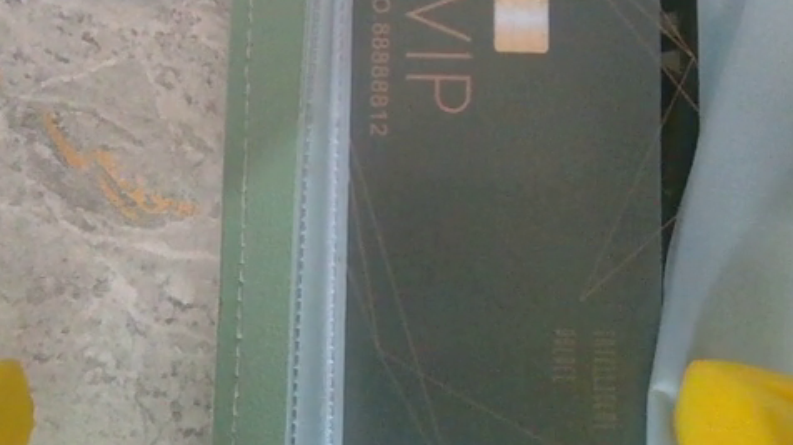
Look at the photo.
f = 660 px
[request] lateral/vertical alignment correction for the card holder seen at <269, 252>
Use inches.
[reply] left 0.5 in, then up 0.5 in
[request] Give me the depth of the card holder seen at <269, 252>. Use inches.
[reply] around 4.1 in
